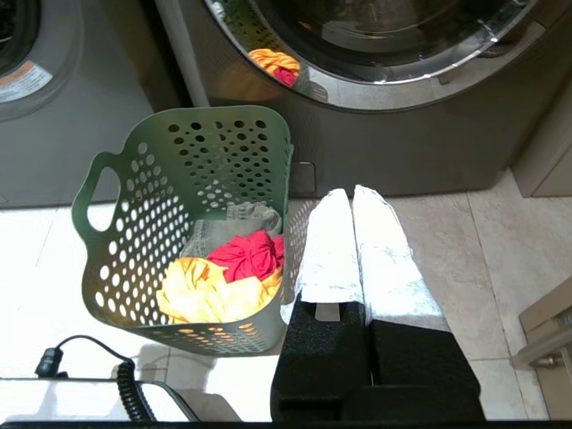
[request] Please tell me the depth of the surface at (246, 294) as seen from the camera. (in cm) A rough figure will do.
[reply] 69 centimeters.
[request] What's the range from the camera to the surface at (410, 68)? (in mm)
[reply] 614 millimeters.
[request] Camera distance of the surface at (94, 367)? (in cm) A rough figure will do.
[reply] 77 centimeters.
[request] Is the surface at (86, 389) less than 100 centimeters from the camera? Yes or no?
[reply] Yes.
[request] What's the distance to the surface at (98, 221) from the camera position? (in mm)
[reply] 946 millimeters.
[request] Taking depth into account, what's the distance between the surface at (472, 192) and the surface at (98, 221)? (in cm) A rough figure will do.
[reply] 90 centimeters.
